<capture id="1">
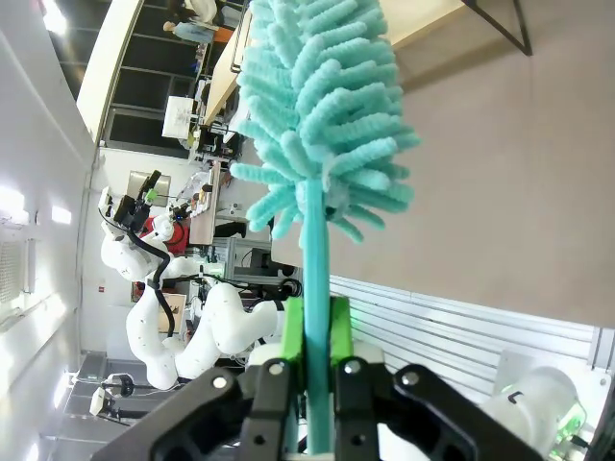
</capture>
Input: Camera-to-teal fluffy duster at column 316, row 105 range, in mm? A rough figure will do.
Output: 136 mm or so.
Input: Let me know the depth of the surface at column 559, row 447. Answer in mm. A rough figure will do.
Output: Roughly 366 mm.
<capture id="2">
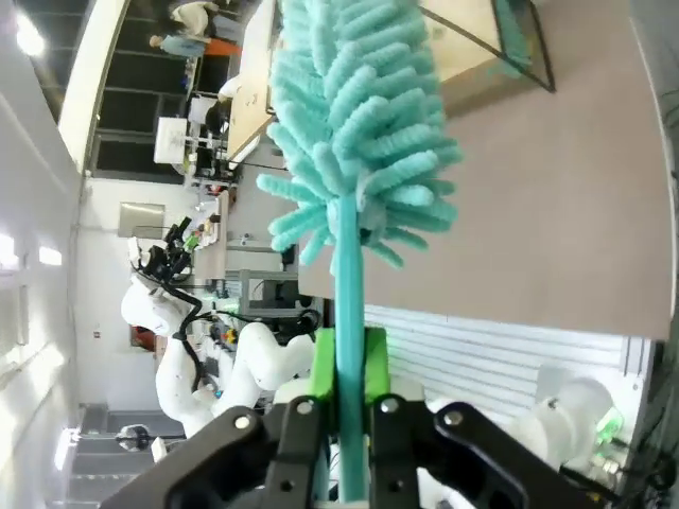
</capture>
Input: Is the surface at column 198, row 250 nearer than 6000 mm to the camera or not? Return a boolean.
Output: True
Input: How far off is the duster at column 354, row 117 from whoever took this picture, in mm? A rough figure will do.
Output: The depth is 139 mm.
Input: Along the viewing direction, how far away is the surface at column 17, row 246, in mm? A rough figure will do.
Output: The depth is 2536 mm.
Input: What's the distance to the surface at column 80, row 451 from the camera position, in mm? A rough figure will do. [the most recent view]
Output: Around 3707 mm.
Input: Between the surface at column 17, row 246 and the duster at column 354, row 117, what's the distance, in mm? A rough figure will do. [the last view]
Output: approx 3746 mm
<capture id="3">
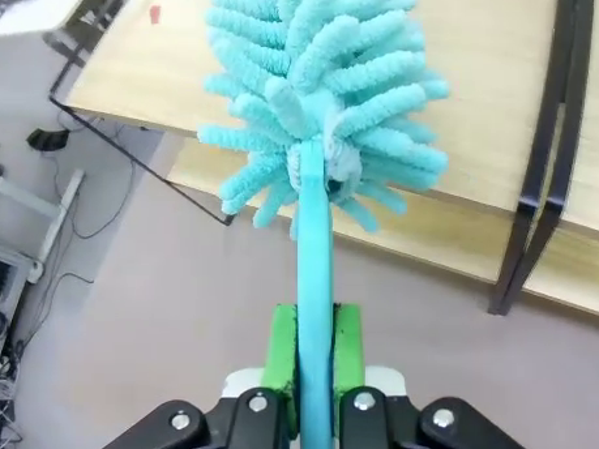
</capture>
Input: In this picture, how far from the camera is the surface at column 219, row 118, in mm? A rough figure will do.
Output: About 320 mm from the camera.
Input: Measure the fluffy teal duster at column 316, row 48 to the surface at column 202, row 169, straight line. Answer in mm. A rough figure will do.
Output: Approximately 419 mm.
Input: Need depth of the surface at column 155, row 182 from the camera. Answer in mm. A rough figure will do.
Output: Maybe 772 mm.
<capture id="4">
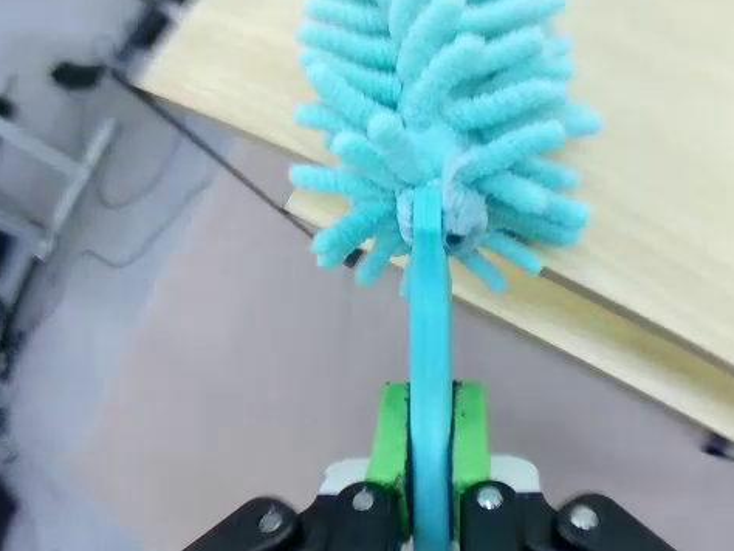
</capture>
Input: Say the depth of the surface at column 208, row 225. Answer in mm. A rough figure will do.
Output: Roughly 626 mm from the viewpoint.
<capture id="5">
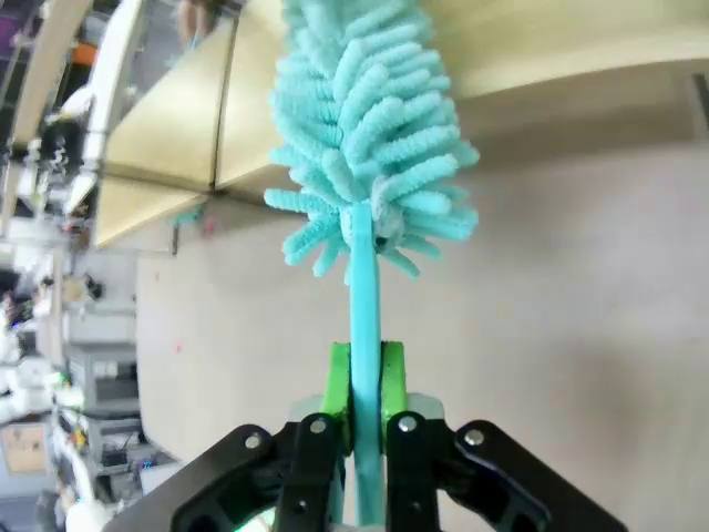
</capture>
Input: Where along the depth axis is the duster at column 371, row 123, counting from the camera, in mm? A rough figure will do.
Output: Roughly 146 mm from the viewpoint.
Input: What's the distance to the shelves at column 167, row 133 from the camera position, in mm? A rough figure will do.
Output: Somewhere near 409 mm.
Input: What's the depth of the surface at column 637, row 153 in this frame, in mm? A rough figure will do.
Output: The surface at column 637, row 153 sits about 254 mm away.
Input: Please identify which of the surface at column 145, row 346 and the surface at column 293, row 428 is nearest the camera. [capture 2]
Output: I'd say the surface at column 293, row 428.
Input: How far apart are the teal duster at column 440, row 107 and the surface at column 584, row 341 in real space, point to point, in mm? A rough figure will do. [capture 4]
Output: 240 mm or so.
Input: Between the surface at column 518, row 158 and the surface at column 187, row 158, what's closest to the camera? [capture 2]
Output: It's the surface at column 518, row 158.
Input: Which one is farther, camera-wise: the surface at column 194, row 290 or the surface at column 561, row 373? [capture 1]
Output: The surface at column 194, row 290 is further.
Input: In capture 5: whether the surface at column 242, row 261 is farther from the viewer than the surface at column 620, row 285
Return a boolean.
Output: True
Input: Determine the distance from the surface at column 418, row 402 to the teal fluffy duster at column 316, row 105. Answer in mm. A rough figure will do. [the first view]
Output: About 116 mm, straight-line.
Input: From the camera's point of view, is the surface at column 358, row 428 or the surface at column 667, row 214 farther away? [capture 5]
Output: The surface at column 667, row 214 is the more distant one.
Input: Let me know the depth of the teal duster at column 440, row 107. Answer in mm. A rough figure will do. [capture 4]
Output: 145 mm.
